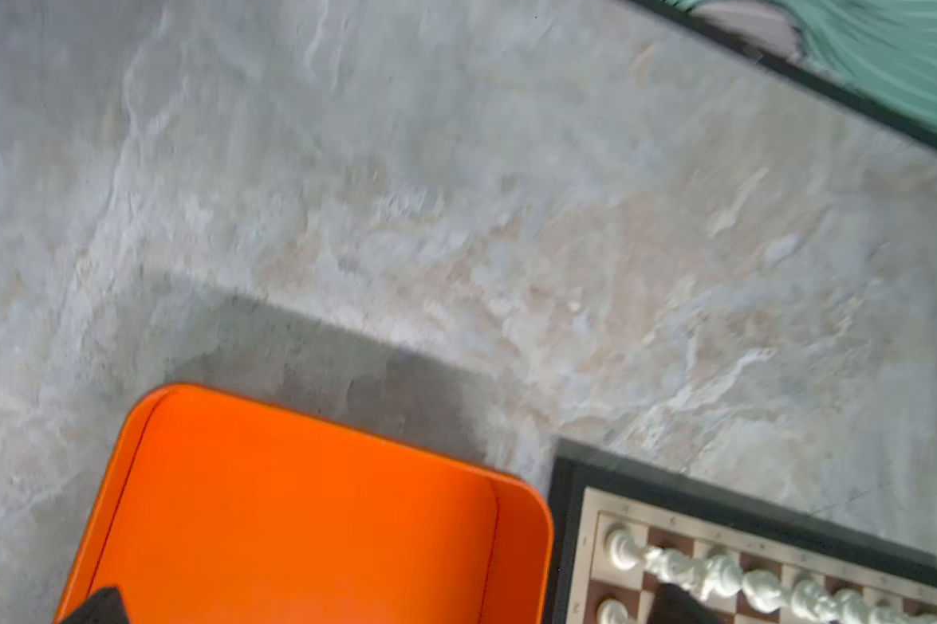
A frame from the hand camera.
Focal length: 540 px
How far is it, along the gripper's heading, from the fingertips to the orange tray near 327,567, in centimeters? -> about 11.8 centimeters
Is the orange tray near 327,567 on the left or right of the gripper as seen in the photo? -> left
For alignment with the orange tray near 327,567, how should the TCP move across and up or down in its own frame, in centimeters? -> 2.7 centimeters to the left; 13.7 centimeters down
